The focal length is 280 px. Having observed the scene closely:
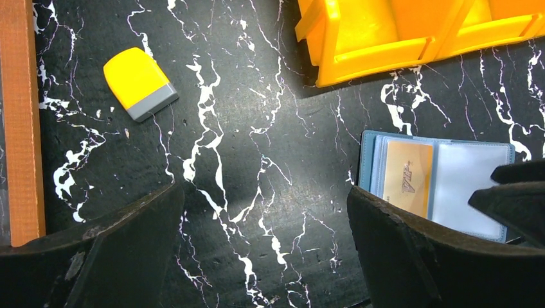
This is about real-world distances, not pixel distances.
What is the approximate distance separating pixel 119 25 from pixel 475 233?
39.8 centimetres

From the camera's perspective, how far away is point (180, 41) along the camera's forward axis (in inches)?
9.97

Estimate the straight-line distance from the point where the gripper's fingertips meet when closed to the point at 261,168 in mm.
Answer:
120

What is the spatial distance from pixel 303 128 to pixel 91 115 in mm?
193

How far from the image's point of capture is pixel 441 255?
0.069 meters

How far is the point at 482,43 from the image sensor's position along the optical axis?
27.1 cm

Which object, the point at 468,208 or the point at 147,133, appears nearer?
the point at 147,133

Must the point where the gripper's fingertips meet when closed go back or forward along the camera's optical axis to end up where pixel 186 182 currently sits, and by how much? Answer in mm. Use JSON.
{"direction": "forward", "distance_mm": 107}

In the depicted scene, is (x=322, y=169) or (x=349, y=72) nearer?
(x=349, y=72)

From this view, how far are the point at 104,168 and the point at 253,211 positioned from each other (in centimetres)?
14.0

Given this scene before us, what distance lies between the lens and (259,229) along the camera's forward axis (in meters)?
0.270

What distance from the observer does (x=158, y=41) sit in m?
0.250

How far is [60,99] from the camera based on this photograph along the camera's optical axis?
0.236 meters

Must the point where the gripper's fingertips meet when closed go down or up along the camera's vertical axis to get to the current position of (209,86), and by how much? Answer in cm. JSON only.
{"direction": "up", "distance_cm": 8.3}

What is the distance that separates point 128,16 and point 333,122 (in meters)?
0.215

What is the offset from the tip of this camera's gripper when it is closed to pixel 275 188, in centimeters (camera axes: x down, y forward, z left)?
(1.3, 12.3, -1.0)

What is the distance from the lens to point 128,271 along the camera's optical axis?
0.304ft

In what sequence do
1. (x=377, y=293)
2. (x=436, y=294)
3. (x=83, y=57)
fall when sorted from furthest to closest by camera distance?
1. (x=83, y=57)
2. (x=377, y=293)
3. (x=436, y=294)

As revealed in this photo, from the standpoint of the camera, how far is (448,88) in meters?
0.305

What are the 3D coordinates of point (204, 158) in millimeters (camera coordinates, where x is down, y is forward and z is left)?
(2, 259, 59)

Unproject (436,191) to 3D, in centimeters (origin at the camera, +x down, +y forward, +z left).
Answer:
(3.7, 29.3, -17.9)

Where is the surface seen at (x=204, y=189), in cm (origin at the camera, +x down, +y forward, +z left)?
(3.1, 26.0, 5.9)

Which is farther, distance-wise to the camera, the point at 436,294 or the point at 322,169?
the point at 322,169

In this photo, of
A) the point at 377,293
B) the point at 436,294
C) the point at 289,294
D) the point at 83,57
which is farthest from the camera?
the point at 289,294

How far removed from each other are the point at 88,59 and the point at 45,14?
0.161 feet

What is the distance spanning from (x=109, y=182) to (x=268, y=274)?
0.172 metres

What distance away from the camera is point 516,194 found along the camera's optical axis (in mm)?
165
